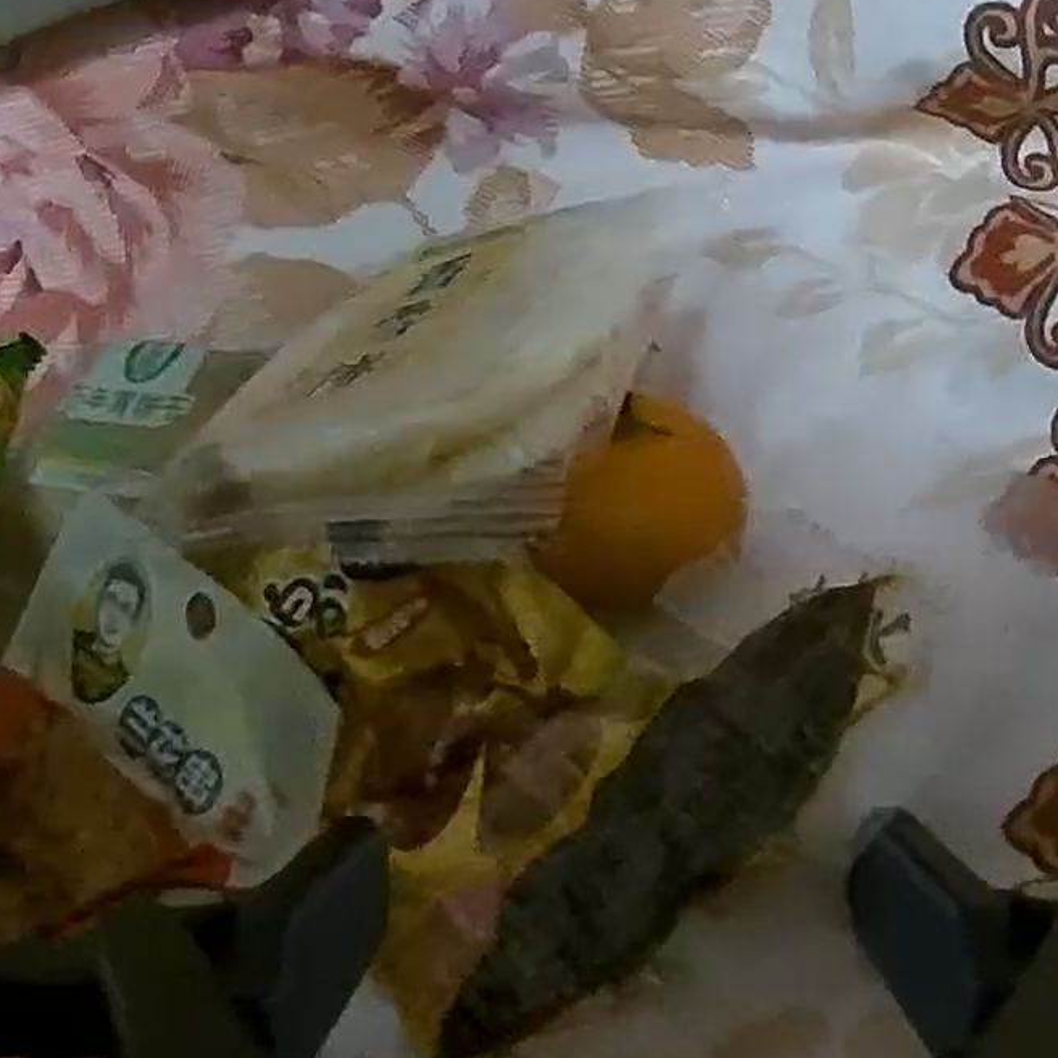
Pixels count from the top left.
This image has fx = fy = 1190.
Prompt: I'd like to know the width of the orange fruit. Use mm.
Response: 34 millimetres

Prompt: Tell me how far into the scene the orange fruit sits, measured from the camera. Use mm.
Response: 176 millimetres

